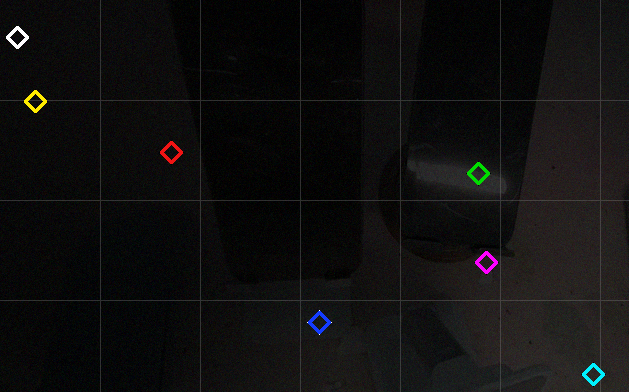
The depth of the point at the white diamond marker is 38.4 cm.
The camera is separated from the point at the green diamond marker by 23.4 cm.
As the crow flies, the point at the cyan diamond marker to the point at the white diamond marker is 48.5 cm.
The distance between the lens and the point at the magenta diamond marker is 28.5 cm.
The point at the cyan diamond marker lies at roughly 25.1 cm from the camera.
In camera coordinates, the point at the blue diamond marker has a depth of 27.3 cm.
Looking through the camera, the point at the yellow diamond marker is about 36.0 cm away.
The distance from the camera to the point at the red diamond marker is 33.6 cm.
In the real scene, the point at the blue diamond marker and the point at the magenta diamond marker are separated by 12.2 cm, point to point.
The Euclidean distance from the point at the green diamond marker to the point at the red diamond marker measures 22.0 cm.
